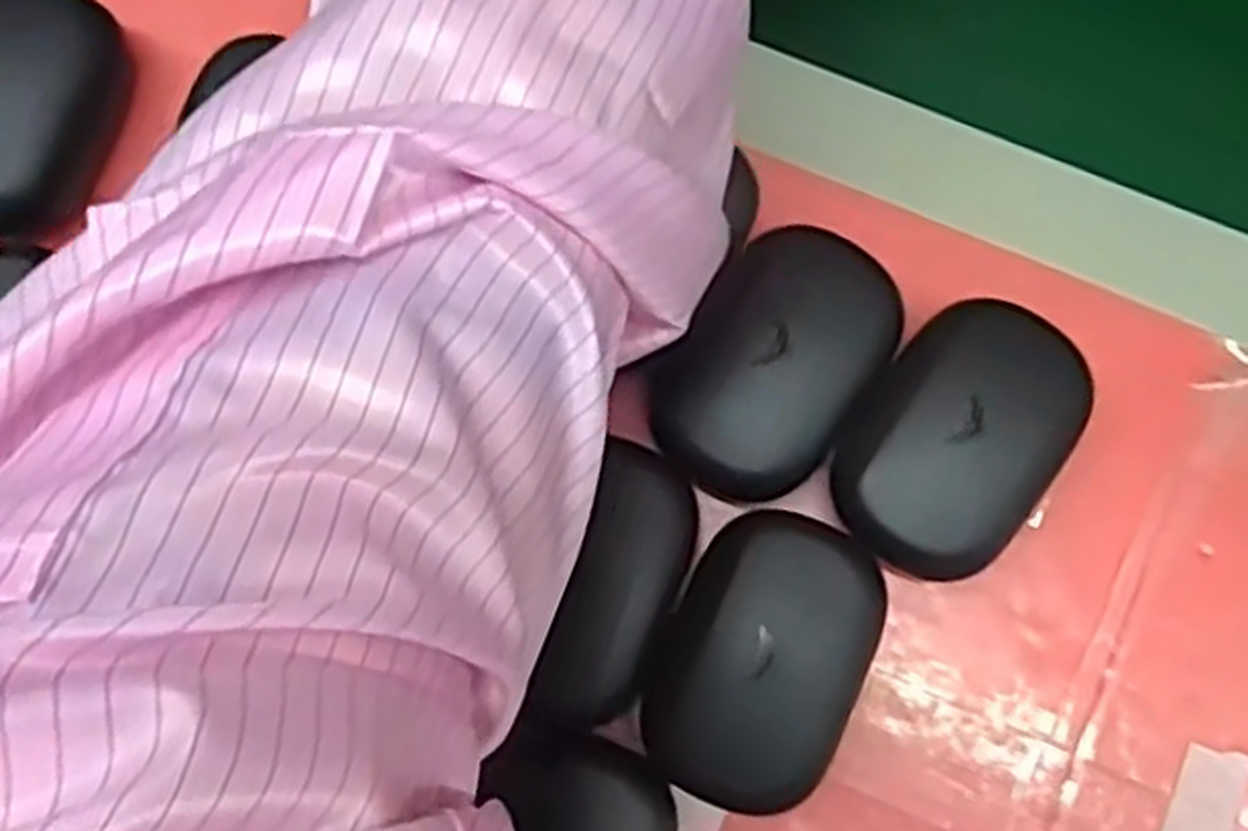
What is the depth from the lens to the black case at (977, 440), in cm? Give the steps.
Edge pixels: (1046, 321), (874, 556)
Actual size across the view ≈ 8.9 cm
Size in the image = √((1046 − 874)² + (556 − 321)²) = 291 px
Focal length ≈ 1160 px
Depth = focal length × actual size ÷ size in the image = 1160 × 8.9 ÷ 291 = 35.5 cm
